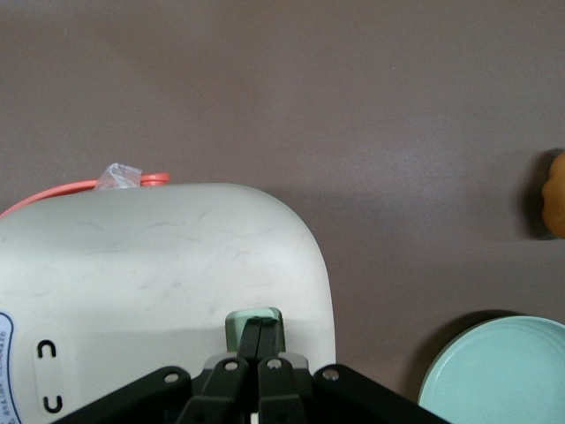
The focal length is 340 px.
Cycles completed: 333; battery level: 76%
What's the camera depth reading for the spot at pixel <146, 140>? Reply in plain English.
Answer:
The depth is 326 millimetres.
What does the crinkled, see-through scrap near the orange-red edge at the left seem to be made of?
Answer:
It seems to be made of thin clear plastic.
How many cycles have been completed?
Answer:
333 cycles
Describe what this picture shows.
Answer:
A black gripper reaches over a large off-white rounded object with a pale green button-like part, on a plain brownish-grey surface with a round light-green dish at the lower right and part of an orange item at the right edge.
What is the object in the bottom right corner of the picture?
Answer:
A round plate or bowl
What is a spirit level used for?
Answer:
It is used to check whether a surface is perfectly horizontal or vertical.
